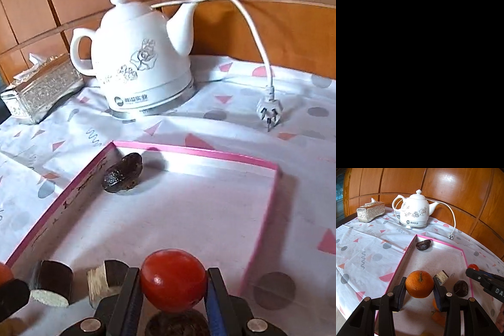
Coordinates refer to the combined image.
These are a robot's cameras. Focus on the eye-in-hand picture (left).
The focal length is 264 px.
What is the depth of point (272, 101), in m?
0.28
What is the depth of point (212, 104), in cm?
35.3
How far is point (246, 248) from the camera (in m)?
0.20
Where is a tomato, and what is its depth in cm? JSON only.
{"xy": [173, 279], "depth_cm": 10.6}
